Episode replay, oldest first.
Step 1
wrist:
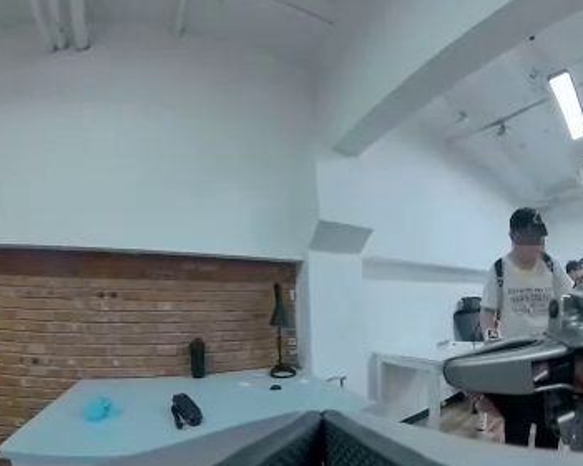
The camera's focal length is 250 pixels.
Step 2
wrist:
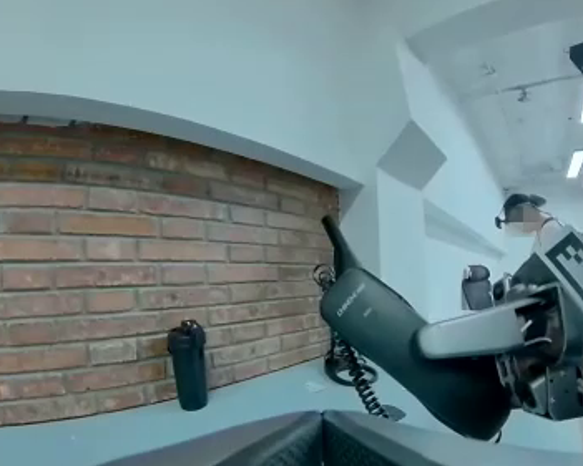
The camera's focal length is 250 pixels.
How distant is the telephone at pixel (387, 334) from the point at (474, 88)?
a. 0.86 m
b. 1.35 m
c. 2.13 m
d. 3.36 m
d.
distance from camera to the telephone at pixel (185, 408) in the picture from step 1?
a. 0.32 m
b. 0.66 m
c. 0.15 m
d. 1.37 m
b.
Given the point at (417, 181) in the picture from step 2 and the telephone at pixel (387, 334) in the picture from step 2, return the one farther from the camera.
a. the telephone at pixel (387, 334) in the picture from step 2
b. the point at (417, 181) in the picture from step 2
b.
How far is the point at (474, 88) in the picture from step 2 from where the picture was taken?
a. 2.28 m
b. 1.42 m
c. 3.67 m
a.
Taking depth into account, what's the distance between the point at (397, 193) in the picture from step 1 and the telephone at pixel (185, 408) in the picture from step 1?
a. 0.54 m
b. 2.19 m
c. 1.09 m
b.
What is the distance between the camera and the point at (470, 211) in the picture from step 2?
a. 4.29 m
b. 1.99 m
b.
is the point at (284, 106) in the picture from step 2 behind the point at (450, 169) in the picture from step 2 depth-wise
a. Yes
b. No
b.
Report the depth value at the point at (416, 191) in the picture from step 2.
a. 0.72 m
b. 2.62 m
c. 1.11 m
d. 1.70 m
c.
